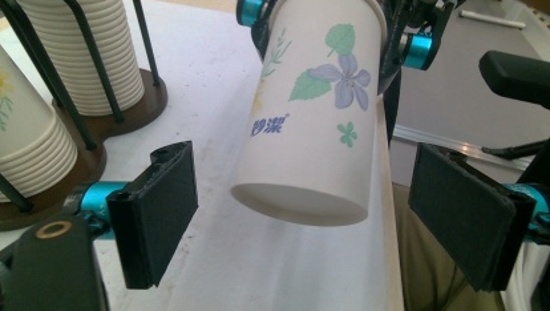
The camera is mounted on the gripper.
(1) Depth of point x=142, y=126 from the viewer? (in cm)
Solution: 28.3
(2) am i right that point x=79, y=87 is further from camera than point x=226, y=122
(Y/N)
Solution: N
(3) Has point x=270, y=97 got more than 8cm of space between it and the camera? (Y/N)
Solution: Y
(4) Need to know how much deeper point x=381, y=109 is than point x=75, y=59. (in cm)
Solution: 11.4
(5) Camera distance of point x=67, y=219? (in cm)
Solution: 6.6
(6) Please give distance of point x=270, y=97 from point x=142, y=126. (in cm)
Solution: 21.6
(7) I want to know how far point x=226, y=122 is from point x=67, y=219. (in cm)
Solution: 24.2
